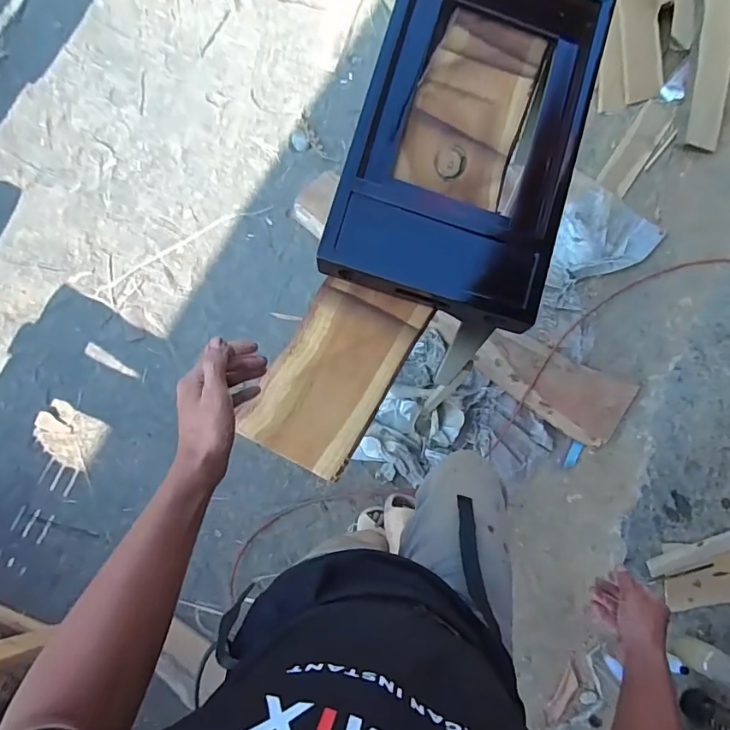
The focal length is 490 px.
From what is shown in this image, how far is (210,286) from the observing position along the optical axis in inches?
59.41

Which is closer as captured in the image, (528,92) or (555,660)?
(528,92)

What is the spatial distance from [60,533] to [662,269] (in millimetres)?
1969

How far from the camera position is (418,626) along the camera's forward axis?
36.8cm

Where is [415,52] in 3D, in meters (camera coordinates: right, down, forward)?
(0.082, -0.461, 0.801)

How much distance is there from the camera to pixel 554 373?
1433 mm

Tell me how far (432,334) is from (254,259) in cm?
57.5

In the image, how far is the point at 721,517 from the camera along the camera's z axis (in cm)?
130.6

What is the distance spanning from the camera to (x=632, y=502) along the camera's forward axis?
4.354 ft

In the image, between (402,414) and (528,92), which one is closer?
(528,92)

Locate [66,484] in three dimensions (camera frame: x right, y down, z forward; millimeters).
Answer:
(-820, 345, 1368)

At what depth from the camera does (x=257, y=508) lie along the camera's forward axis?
1.371 meters

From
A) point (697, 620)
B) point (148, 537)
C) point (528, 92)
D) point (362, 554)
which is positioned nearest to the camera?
point (148, 537)

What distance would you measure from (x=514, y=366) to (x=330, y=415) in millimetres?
903

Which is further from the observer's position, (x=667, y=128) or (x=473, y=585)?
(x=667, y=128)

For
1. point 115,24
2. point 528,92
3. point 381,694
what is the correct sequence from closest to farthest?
point 381,694 → point 528,92 → point 115,24

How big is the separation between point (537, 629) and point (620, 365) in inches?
33.42

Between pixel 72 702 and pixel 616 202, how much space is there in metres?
1.792

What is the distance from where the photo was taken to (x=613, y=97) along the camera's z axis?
5.579 feet

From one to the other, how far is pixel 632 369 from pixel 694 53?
97.7 centimetres

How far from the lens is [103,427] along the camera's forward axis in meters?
1.410

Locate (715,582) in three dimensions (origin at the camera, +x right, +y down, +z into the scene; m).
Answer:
(1.000, 0.622, 1.251)

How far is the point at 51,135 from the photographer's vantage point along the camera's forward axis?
60.49 inches
